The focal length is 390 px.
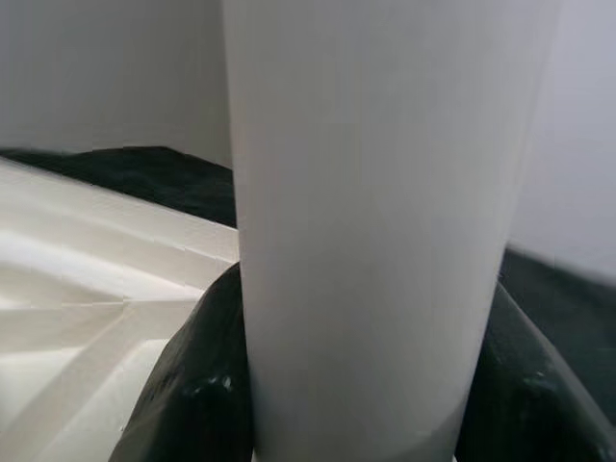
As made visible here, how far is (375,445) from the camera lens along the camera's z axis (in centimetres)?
5.7

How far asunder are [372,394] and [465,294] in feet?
0.06

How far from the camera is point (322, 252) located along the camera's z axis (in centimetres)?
5.3

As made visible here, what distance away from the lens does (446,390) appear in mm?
57

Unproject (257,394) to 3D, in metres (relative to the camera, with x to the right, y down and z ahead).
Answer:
(-0.008, 0.027, 0.061)

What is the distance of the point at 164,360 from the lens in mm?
61

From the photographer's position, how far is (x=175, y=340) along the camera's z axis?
64 mm

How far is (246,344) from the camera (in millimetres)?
62

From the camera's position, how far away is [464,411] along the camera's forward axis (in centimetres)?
6.1

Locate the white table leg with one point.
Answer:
(371, 220)

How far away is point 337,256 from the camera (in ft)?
0.17

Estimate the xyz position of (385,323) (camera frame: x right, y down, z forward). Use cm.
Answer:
(1.1, 1.3, 5.3)
